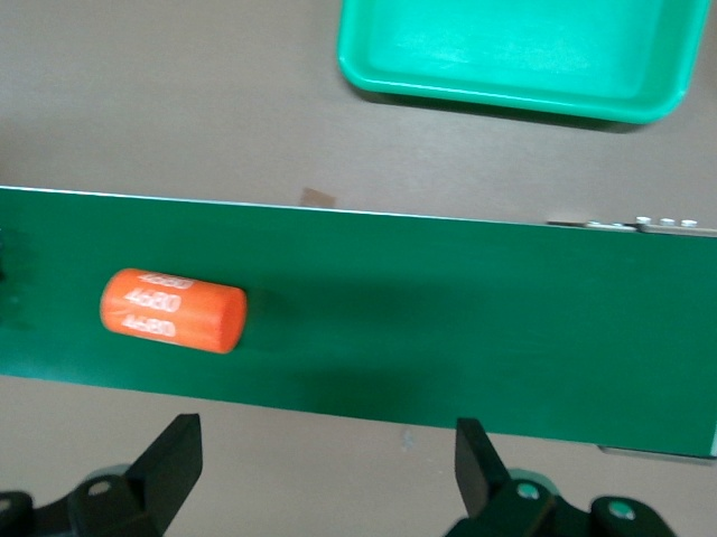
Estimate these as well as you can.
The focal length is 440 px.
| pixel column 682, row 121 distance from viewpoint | 0.328 meters |
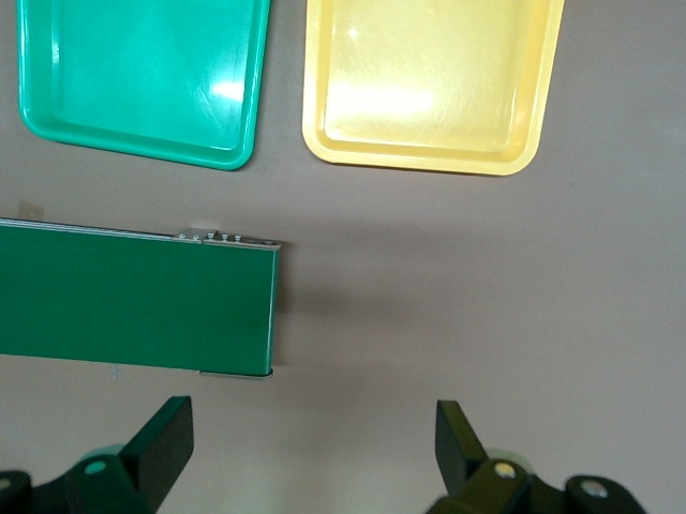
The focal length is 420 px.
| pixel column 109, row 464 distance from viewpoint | 0.108 meters |
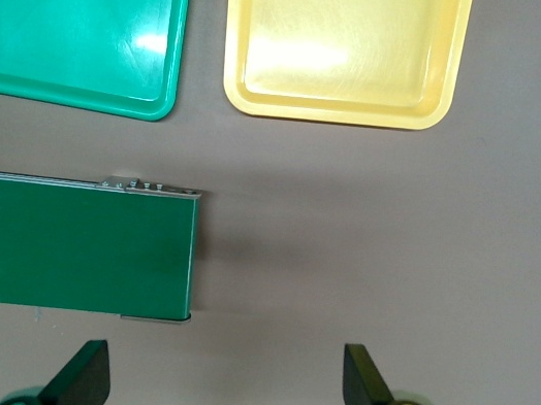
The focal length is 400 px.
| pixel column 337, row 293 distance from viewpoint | 0.549 meters |
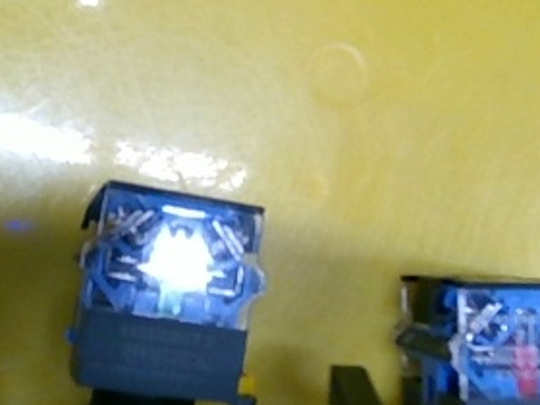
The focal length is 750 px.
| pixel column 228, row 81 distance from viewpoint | 0.178 meters |
